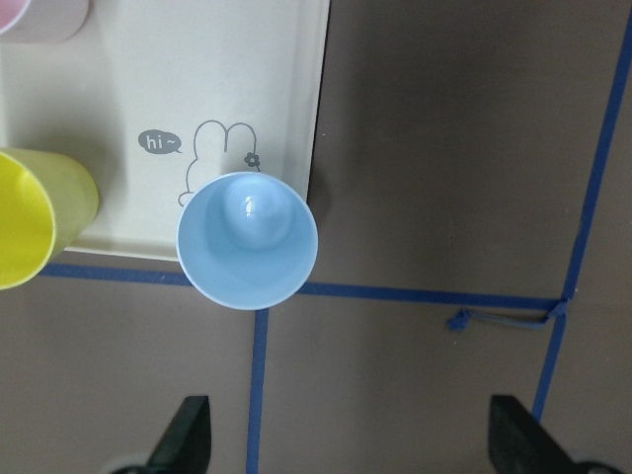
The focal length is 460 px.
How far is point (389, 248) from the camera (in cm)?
34.2
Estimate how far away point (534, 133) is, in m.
0.33
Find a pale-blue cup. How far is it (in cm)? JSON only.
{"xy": [247, 240], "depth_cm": 32.6}
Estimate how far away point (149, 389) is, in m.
0.36
